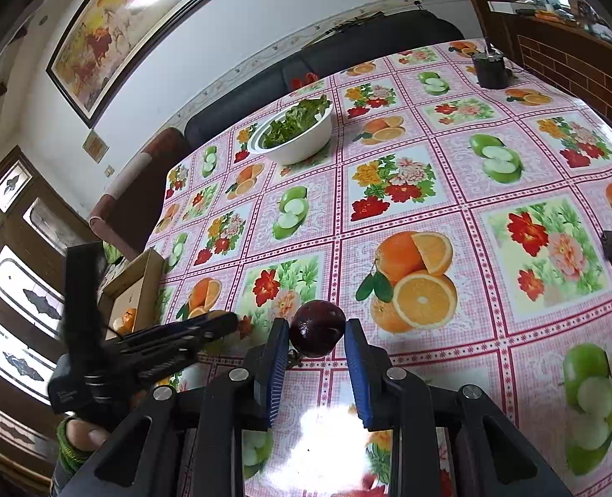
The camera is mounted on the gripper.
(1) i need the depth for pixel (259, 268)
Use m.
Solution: 0.28 metres
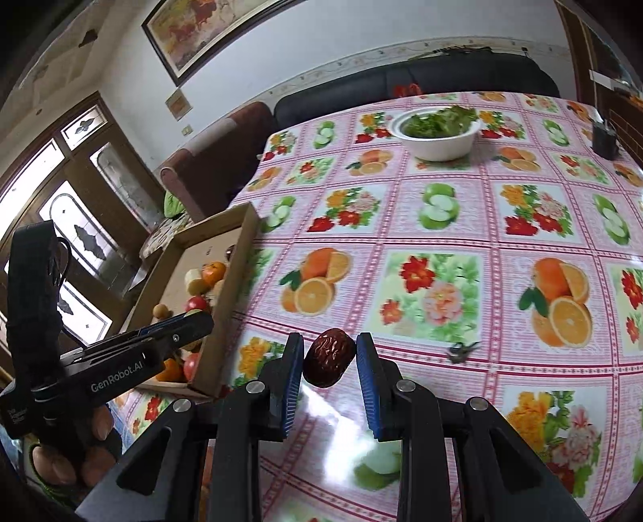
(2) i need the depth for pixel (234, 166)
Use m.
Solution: 1.41 metres
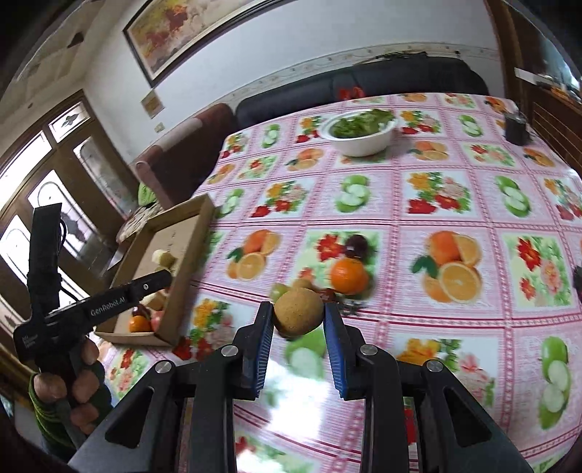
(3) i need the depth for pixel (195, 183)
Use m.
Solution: 1.43 metres
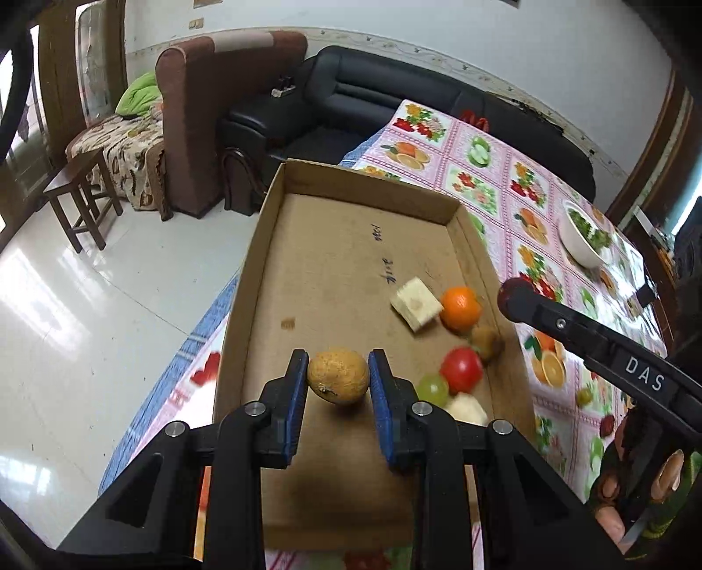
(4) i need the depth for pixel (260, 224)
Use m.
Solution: 0.20 metres
